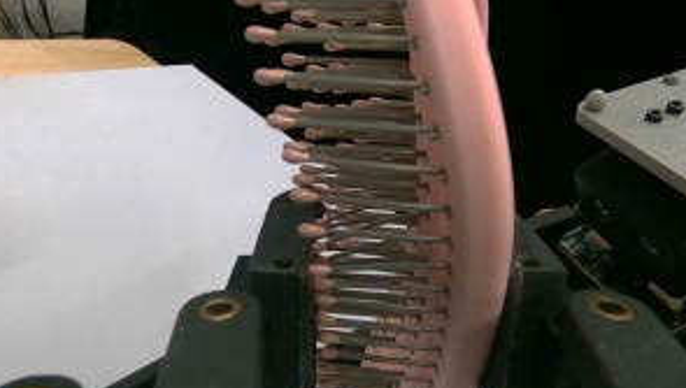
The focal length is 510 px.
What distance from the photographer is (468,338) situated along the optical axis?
0.259ft

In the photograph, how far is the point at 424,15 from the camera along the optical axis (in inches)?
2.72

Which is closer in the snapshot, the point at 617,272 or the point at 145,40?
the point at 617,272

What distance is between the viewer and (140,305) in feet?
0.88

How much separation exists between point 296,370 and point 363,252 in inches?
0.88

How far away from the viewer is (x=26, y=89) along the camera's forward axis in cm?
38.3

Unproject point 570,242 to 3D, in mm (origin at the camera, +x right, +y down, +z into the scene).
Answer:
(78, 17, 175)

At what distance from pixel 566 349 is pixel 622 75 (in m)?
1.02

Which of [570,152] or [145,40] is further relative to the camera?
[145,40]

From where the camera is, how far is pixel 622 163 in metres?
0.15

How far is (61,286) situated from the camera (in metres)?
0.26

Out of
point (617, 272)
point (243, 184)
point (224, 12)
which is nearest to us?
point (617, 272)

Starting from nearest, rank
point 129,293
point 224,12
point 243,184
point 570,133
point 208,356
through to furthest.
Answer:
point 208,356, point 129,293, point 243,184, point 570,133, point 224,12

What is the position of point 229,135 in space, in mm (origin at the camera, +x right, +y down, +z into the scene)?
(-105, -53, 460)

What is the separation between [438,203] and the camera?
77mm

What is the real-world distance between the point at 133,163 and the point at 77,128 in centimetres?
5.2

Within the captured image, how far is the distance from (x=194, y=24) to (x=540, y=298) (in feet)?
4.56

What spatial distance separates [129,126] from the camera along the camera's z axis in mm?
401

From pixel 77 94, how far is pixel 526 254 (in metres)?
0.42

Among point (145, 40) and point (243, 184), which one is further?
point (145, 40)

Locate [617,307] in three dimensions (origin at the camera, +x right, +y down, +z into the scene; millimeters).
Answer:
(39, 16, 73)

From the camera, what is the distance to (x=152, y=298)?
0.28 metres

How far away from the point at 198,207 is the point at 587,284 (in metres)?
0.26
